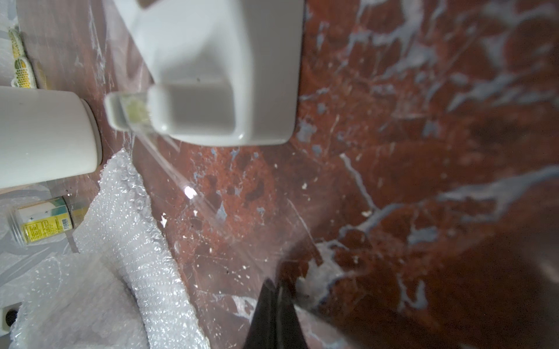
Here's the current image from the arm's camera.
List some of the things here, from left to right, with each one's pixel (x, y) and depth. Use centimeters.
bubble wrap: [119, 224], 22.4 cm
white plastic device: [224, 73], 5.2 cm

